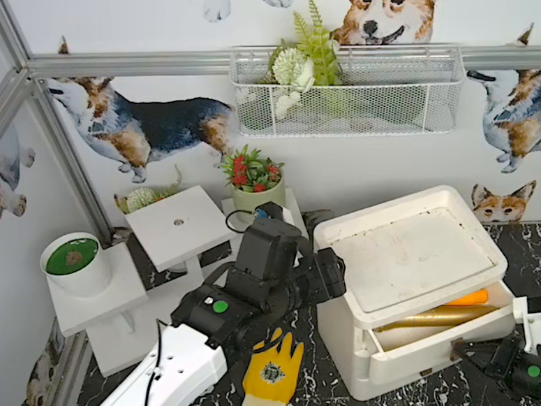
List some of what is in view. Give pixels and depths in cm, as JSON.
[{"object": "small white flower plant", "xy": [138, 198], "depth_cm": 106.9}, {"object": "white stepped display shelf", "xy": [179, 231], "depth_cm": 92.7}, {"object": "white cup green inside", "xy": [77, 262], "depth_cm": 86.9}, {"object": "green fern plant", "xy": [313, 58], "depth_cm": 82.5}]
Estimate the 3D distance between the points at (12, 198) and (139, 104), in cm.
28.9
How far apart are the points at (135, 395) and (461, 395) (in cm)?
66.0
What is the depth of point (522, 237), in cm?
122.4
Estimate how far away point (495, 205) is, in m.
1.243
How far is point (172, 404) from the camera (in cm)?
48.2
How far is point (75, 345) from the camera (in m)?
1.090
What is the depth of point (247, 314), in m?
0.533
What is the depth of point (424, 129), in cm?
92.4
